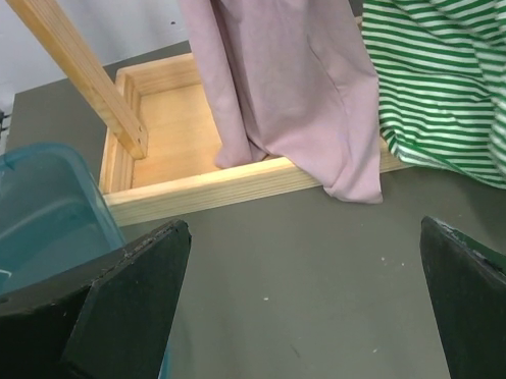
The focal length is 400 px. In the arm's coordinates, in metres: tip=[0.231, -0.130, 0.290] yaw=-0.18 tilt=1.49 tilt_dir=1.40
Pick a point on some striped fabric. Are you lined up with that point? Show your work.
Striped fabric: pixel (479, 80)
Going straight down, the gripper lands at: (338, 365)
Error right in the image ~ 0.146 m
Error up in the image ~ 0.215 m
Image right, in the arm's axes = (cos(yaw), sin(yaw)) = (cos(-0.18), sin(-0.18)) = (0.984, -0.179)
Image up, in the arm's axes = (-sin(yaw), cos(yaw)) = (0.179, 0.984)
Move = error right * image right + error up * image up = 0.146 * (0.984, -0.179) + 0.215 * (0.179, 0.984) = (0.182, 0.185) m
Target = tip + move = (0.231, -0.130) + (0.182, 0.185) = (0.413, 0.055) m
Length of the move = sqrt(0.182**2 + 0.185**2) = 0.260 m
Lined up (within 0.02 m)? 0.260 >= 0.02, so no
